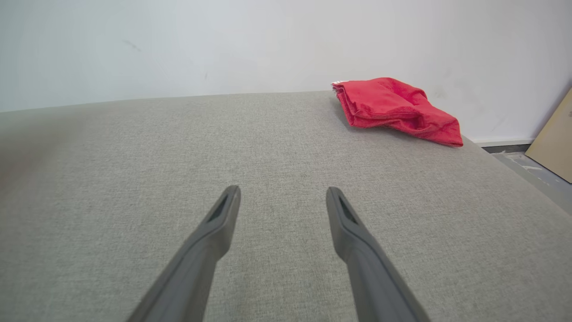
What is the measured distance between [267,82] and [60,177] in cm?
50.5

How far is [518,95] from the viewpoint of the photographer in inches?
29.31

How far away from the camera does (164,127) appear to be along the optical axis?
0.962ft

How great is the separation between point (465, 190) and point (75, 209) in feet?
1.221

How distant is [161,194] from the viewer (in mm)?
200

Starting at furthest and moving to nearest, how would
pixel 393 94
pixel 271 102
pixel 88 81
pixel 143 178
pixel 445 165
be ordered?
1. pixel 88 81
2. pixel 271 102
3. pixel 393 94
4. pixel 445 165
5. pixel 143 178

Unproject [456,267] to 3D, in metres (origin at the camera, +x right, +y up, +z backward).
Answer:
(0.131, -0.081, -0.161)

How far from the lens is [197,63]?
0.569 m

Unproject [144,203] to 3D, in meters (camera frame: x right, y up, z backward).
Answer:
(-0.124, -0.039, -0.192)

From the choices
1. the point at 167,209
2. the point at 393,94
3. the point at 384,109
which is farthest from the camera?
the point at 393,94

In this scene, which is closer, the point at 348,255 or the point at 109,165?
the point at 348,255

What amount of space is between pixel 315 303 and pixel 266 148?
16.4 cm

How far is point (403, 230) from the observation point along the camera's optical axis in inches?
7.17

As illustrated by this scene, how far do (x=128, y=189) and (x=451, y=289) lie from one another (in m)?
0.277

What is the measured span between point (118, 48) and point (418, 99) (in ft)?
2.202

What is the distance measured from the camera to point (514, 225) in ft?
0.625

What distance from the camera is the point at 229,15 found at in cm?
51.6

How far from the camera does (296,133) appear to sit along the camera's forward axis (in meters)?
0.287

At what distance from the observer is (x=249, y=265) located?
158 millimetres

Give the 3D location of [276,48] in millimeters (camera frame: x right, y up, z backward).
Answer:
(-21, 292, -571)

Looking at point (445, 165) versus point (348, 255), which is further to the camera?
point (445, 165)

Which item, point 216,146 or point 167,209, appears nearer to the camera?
point 167,209

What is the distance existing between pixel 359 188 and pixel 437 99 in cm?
71.0
